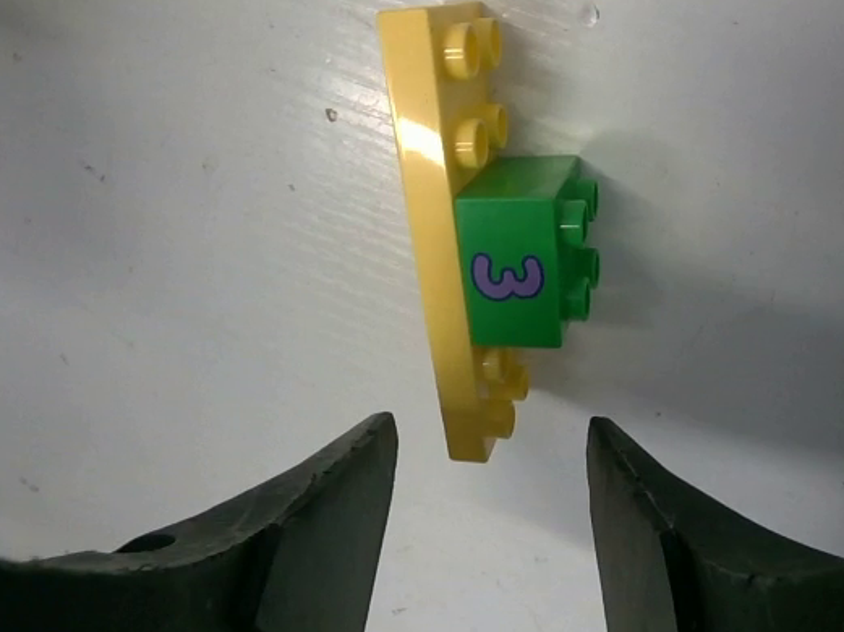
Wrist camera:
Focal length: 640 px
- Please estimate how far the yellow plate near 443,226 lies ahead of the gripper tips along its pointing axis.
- 1.3cm
